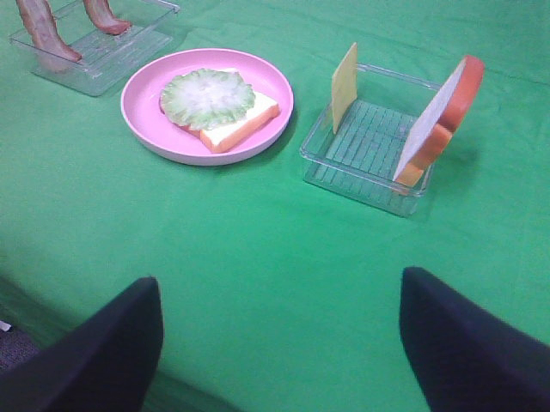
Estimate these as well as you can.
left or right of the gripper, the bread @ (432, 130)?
Right for the bread @ (432, 130).
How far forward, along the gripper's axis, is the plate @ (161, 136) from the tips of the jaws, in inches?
It's 15.5 in.
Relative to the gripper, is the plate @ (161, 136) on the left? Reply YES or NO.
YES
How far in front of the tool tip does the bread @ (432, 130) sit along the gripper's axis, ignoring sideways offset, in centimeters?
29.2 cm or so.
